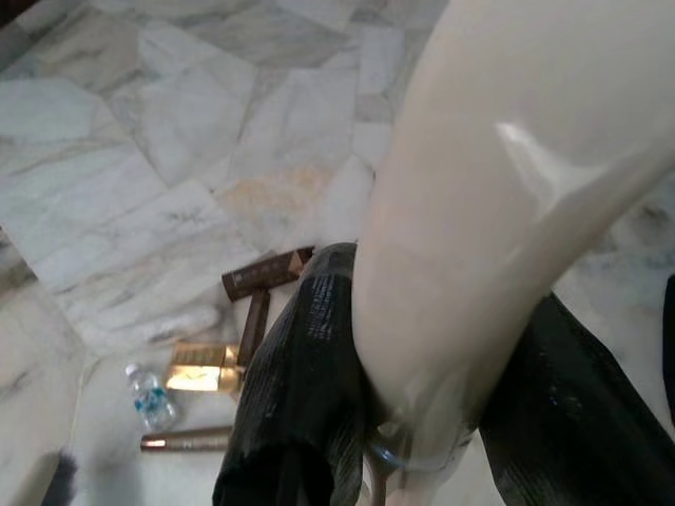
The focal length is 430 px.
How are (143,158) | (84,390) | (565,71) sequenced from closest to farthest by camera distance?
(565,71), (84,390), (143,158)

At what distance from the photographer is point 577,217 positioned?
63mm

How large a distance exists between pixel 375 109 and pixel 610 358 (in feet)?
3.91

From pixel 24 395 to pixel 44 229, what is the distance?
388mm

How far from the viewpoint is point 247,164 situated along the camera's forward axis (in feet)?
3.56

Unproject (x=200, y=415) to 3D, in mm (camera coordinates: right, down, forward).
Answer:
(-247, 300, 778)

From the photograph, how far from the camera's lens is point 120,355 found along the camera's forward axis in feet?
2.75

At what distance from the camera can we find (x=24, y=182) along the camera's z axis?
1082 millimetres

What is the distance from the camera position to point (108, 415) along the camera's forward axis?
0.78m

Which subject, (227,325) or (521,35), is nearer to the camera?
(521,35)

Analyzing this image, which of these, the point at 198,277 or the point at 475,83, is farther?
the point at 198,277

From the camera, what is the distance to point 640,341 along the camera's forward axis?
2.746 feet

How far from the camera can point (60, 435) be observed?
0.77 metres

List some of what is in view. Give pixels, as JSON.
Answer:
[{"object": "pale dustpan handle", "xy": [496, 211]}]

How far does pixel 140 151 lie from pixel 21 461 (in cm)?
73.3

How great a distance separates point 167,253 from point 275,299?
27.8cm

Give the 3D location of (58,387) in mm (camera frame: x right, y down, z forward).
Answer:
(-530, 260, 815)

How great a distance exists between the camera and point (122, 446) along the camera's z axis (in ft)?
2.48
